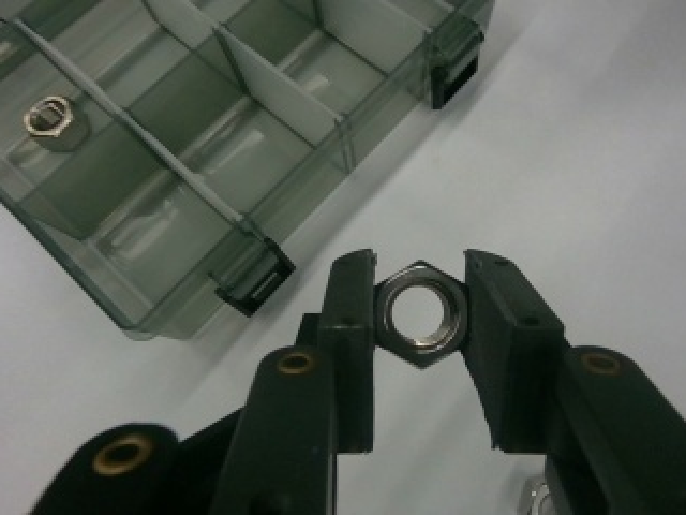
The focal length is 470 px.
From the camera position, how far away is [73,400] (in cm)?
18.6

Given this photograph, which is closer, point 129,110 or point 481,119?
point 129,110

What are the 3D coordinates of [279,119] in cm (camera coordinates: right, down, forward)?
(-2.8, -6.1, 20.8)

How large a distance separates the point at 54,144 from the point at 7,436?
0.391ft

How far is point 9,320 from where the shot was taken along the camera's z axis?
19.9cm

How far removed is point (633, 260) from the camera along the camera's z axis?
177 millimetres

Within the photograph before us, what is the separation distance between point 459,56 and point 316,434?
0.541 ft

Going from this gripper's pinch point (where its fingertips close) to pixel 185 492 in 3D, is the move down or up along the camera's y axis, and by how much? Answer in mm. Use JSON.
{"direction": "down", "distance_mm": 23}

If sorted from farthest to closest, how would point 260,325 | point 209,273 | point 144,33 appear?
point 144,33
point 260,325
point 209,273

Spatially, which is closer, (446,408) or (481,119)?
(446,408)

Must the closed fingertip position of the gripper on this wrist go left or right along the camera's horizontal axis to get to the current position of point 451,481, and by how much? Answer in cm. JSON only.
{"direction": "right", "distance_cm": 1.9}

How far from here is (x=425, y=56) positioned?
17.0 centimetres

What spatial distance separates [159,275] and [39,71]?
4.13 inches

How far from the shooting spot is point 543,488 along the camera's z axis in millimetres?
156

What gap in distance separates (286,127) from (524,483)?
17.1 centimetres

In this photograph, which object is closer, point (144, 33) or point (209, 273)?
point (209, 273)

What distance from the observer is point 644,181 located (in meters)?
0.186

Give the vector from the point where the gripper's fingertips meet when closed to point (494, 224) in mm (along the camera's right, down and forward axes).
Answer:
(43, -20, 77)

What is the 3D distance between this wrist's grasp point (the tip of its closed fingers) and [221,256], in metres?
0.072

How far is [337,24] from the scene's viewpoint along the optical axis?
0.685 feet

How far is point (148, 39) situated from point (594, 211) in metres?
0.219

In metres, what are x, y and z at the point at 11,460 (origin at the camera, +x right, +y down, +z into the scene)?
(-0.123, 0.076, 0.182)

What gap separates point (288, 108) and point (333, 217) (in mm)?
47

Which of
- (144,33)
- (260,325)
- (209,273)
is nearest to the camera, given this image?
(209,273)

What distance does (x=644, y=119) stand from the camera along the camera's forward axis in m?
0.193

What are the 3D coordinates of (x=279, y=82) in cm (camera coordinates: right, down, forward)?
(-2.3, -6.4, 17.1)

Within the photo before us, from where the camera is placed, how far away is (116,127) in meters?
0.171
